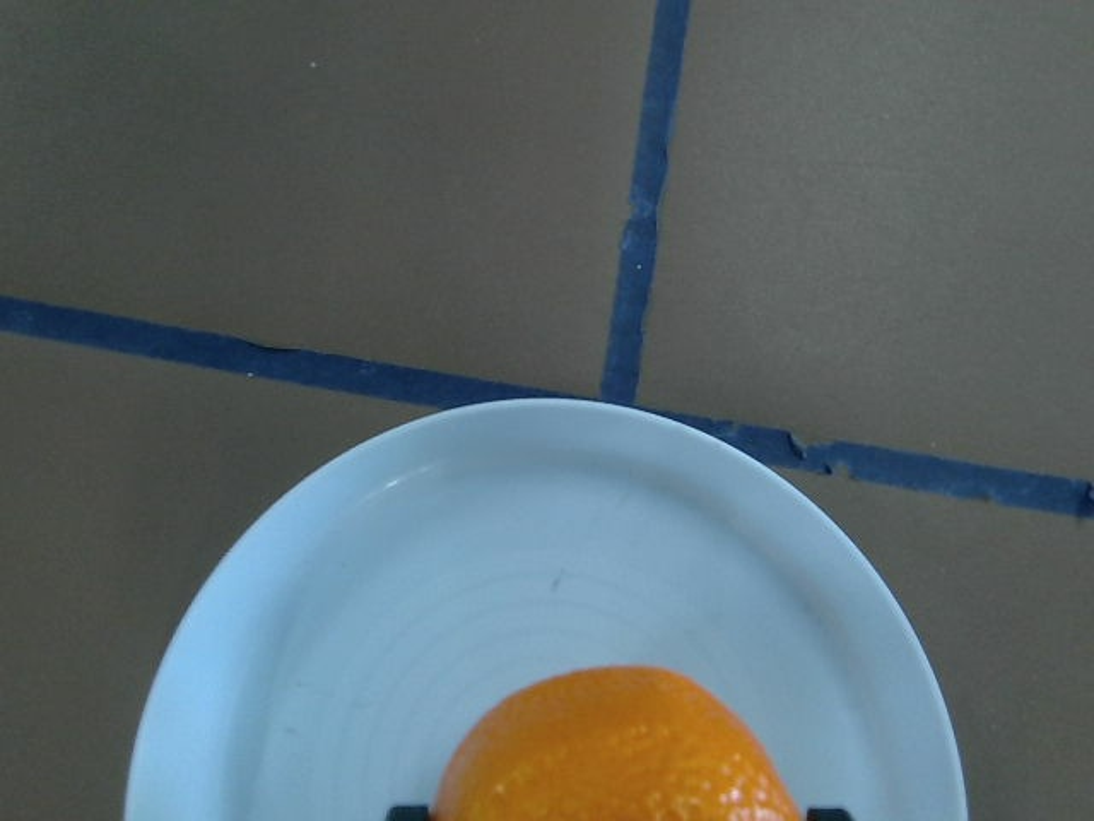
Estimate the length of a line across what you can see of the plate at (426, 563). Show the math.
True span ≈ 18.1 cm
Opposite edges: (188, 610), (899, 610)
Span in the image = 899 − 188 = 711 px
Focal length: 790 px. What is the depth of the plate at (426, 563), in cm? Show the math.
Distance = focal length × true span ÷ span in the image = 790 × 18.1 ÷ 711 = 20.1 cm
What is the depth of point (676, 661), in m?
0.21
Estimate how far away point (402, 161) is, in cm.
24.0
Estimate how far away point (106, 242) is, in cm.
23.5
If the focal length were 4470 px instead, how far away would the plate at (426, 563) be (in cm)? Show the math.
Distance = focal length × true span ÷ span in the image = 4470 × 18.1 ÷ 711 = 113.8 cm
